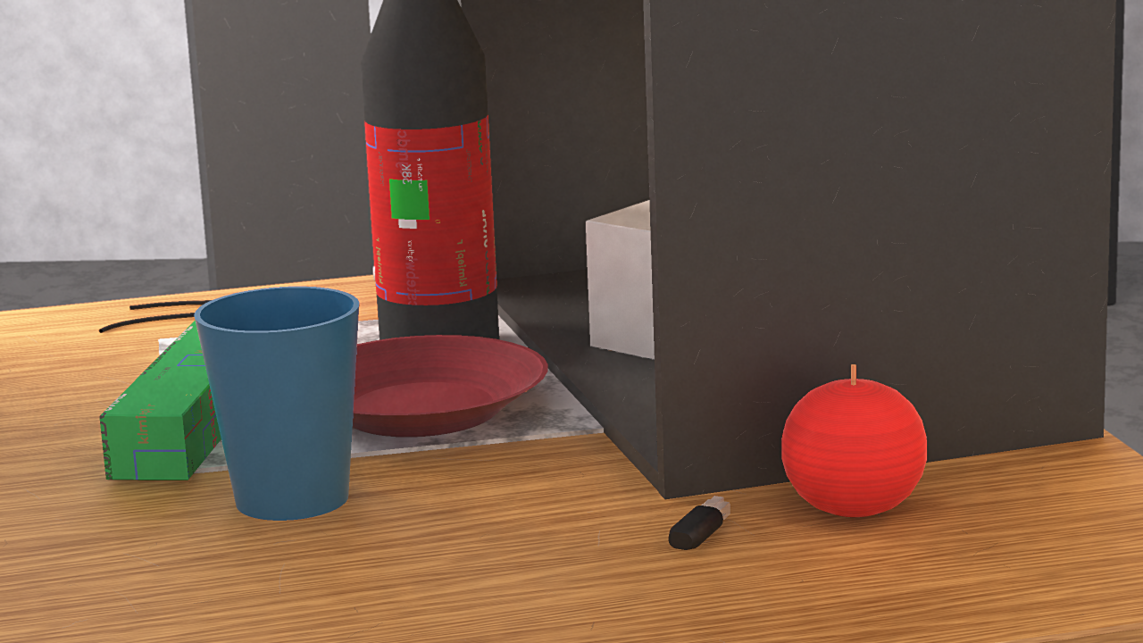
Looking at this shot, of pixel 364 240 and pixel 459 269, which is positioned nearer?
pixel 459 269

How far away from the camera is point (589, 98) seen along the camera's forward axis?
1554 millimetres

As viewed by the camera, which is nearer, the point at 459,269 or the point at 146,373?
the point at 146,373

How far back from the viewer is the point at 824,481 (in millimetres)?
1122

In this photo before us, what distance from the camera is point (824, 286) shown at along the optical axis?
1.177 metres

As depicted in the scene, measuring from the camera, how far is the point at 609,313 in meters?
1.393

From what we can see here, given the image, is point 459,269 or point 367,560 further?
point 459,269

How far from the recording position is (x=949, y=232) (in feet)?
3.900

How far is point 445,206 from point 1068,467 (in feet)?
1.346

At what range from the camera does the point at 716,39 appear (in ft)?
3.691

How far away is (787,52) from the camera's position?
113.7 centimetres

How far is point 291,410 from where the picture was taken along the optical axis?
3.785ft

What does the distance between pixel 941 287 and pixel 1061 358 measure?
3.36 inches

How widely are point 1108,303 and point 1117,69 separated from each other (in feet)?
1.436

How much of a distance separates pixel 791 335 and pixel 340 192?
1779 millimetres

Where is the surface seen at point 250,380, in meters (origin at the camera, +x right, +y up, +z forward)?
(-0.162, -0.030, 1.148)

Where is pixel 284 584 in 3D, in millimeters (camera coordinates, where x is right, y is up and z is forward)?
(-138, -127, 1097)
